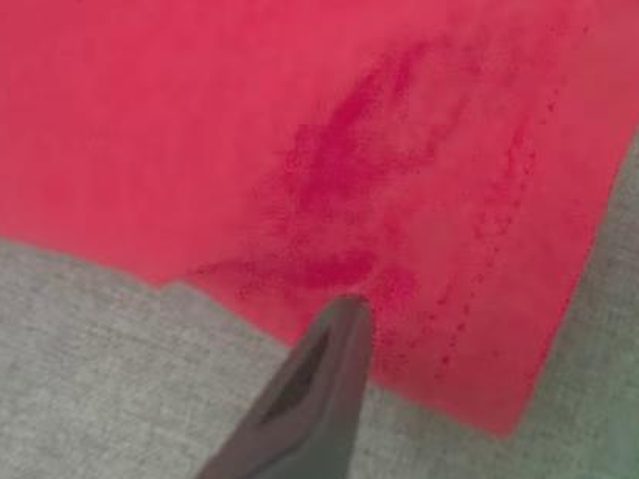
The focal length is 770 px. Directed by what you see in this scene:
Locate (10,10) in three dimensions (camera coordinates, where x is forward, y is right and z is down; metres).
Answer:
(0.139, -0.050, -0.038)

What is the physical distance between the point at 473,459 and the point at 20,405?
7.8 cm

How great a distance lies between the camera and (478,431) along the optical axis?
124 mm

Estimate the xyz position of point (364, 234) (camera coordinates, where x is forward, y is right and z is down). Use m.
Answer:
(0.120, 0.007, -0.001)

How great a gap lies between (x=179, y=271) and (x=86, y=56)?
38 millimetres

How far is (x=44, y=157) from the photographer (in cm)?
13.8

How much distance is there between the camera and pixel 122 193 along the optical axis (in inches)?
5.25

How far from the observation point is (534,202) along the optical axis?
11.1cm

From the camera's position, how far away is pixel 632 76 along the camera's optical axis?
10.7 cm

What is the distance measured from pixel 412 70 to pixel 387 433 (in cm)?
5.9

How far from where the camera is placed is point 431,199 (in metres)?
0.12

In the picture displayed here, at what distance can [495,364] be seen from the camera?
0.12 metres

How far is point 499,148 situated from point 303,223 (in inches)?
1.26

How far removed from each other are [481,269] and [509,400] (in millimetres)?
22

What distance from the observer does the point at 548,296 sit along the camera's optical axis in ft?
0.37

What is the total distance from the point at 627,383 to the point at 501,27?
0.197ft

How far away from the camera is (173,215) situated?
130mm

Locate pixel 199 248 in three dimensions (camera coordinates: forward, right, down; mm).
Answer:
(128, -18, 1)
